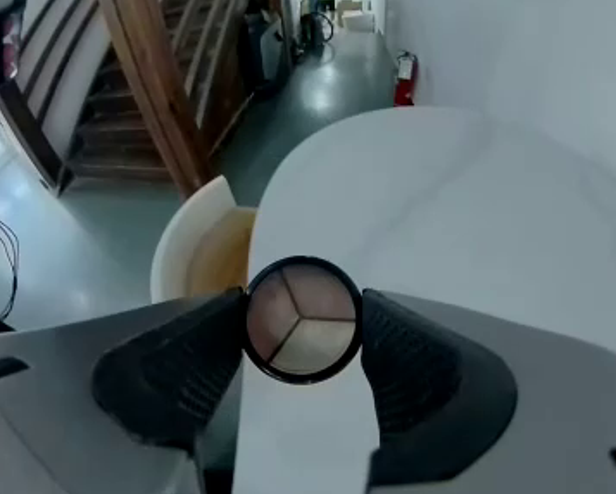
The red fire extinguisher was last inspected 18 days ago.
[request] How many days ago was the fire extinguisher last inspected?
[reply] 18 days ago
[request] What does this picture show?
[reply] A gripper holds a small round black-rimmed compact with three sections of colour above a white table in an indoor space.
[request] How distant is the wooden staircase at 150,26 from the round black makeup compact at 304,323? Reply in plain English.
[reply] The actual distance between the round black makeup compact at 304,323 and the wooden staircase at 150,26 is close to 3.4 ft.
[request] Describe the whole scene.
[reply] Two dark gripper fingers hold a round item with three pinkish and cream sections in front of a white table with a rounded end. A pale chair with a tan seat is beside the table, and wooden stairs rise on the left. A walkway with a shiny grey floor runs into the background, with a red fire extinguisher by the white wall on the right.
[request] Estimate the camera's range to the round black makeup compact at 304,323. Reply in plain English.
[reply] From the lens, the round black makeup compact at 304,323 is about 0.3 ft away.
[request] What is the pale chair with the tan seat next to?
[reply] It is next to the white table.
